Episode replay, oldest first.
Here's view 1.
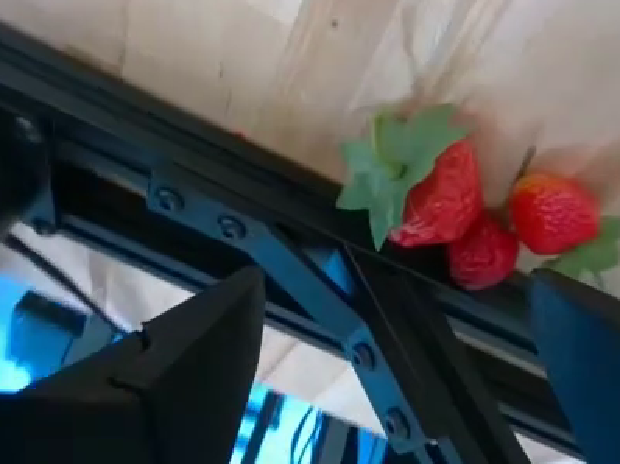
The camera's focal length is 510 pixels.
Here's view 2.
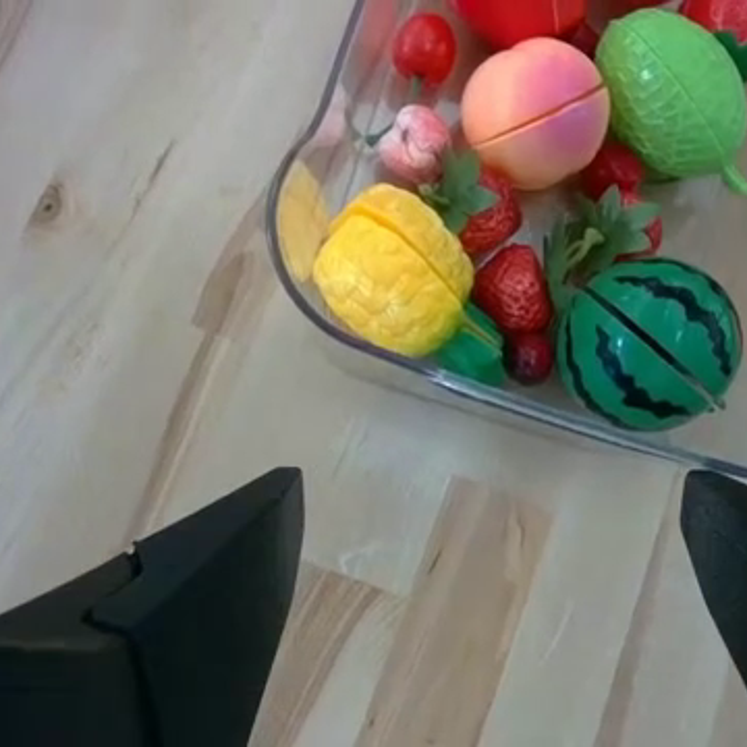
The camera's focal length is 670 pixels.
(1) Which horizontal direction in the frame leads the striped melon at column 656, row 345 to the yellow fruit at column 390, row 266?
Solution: left
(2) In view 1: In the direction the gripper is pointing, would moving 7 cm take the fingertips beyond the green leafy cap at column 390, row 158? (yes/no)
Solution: yes
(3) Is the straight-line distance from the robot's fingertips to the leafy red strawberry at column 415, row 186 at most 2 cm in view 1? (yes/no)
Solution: no
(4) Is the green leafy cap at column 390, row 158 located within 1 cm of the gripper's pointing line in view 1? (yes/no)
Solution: no
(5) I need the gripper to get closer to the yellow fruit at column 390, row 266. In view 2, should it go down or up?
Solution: up
